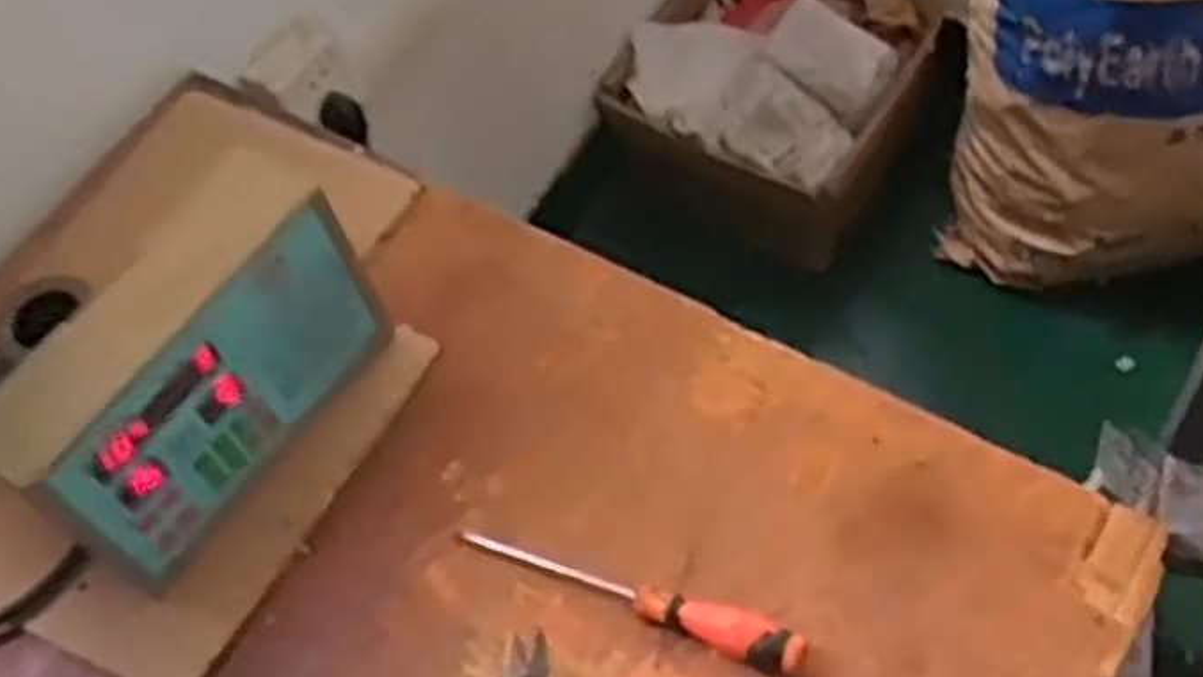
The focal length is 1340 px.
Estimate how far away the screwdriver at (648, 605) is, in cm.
79.7
